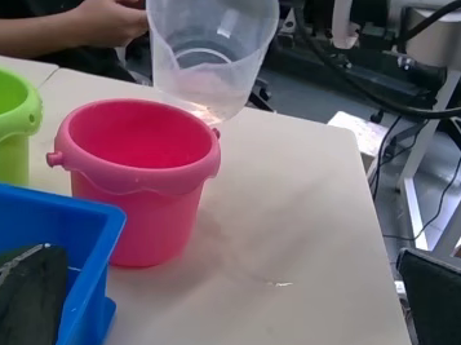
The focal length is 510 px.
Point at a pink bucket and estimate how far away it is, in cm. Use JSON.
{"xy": [138, 156], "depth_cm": 40.3}
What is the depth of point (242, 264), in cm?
40.1
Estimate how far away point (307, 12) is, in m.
0.374
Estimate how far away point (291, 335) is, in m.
0.345
